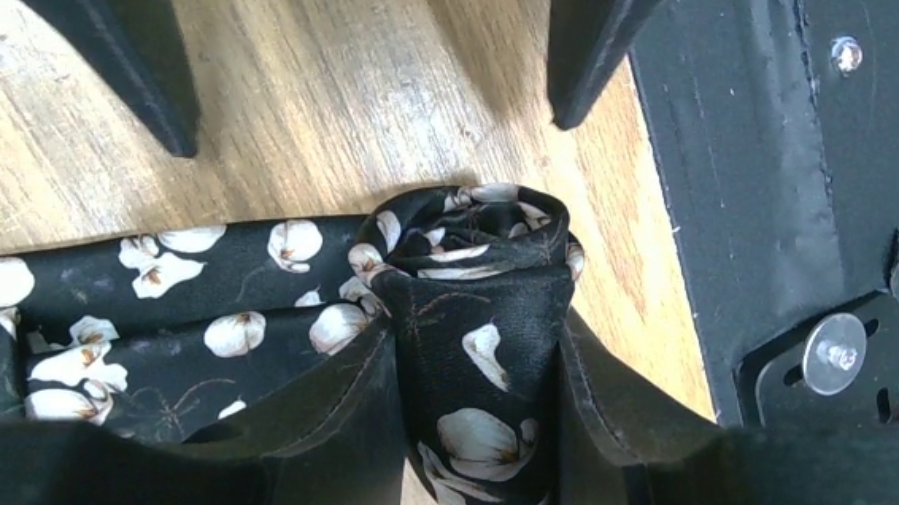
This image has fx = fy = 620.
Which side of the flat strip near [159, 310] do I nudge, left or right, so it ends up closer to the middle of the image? left
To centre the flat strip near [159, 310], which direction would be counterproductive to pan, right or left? right
